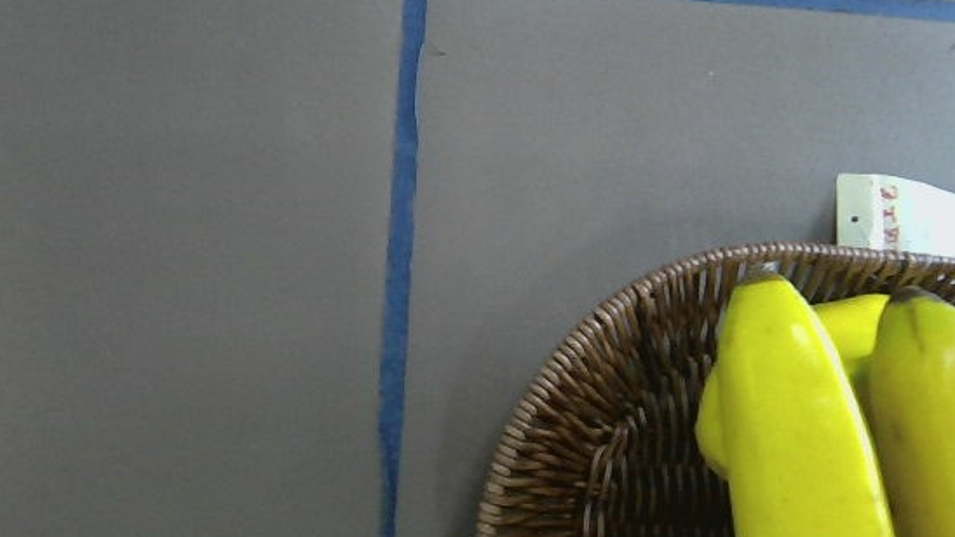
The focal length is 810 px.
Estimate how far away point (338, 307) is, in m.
0.317
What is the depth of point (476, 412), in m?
0.315
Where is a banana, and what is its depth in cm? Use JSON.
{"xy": [814, 529], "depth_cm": 20.7}
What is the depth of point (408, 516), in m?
0.306
